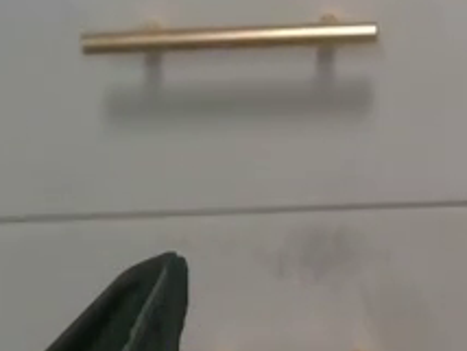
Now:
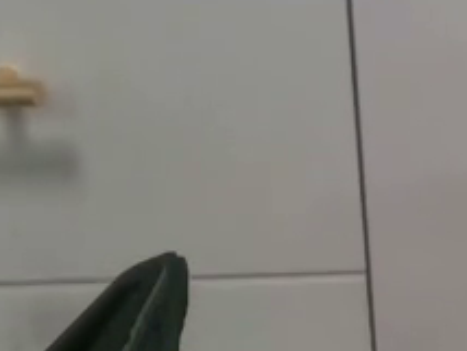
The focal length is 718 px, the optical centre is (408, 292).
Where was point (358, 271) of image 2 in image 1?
out of view
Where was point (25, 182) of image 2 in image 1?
[325, 114]
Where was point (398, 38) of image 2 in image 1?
out of view
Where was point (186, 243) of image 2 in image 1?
[450, 171]
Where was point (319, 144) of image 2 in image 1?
out of view
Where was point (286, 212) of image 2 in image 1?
out of view
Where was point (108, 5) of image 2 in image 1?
out of view
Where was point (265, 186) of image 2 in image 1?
out of view
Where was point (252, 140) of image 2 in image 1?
out of view
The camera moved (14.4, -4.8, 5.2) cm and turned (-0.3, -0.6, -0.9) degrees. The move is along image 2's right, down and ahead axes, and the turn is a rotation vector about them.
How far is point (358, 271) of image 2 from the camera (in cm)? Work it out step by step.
Same point in image 1: out of view, so can't triangulate
Depth by eye ≈ 38.4 cm
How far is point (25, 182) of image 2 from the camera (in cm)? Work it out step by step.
Same point in image 1: (325, 114)
Lens distortion: small
Without the rotation = (325, 114) rotated by (0.3, 0.6, 0.9) degrees = (335, 109)
Shift in x = 335 − 25 = 310 px
Pixels from centre = 335 − 408 = -73 px
Depth = (focal length × move right − pixels from centre × move ahead) / shift = (718 × 14.4 − (-73) × 5.2) / 310 = (10339.2 − (-379.6)) / 310 = 10718.8 / 310 = 34.6 cm
